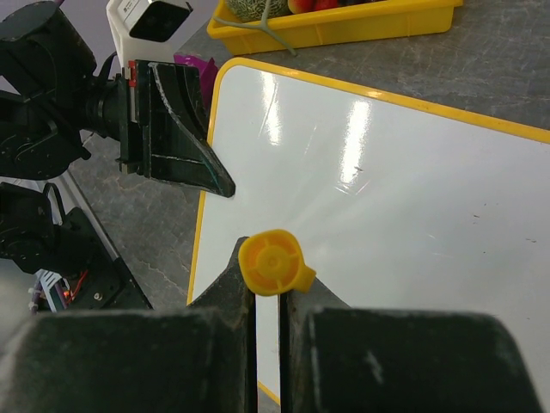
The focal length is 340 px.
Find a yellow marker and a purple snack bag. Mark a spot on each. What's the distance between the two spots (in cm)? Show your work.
Yellow marker: at (273, 268), depth ≈ 8.8 cm
Purple snack bag: at (207, 68), depth ≈ 52.9 cm
Gap in the image plane ≈ 25.7 cm
Depth gap = 52.9 − 8.8 = 44.1 cm
Total distance = √(gap in the image plane² + depth gap²) = √(25.7² + 44.1²) = 51.0 cm
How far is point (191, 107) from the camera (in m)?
0.29
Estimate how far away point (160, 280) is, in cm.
44.3
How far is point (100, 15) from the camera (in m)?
0.61
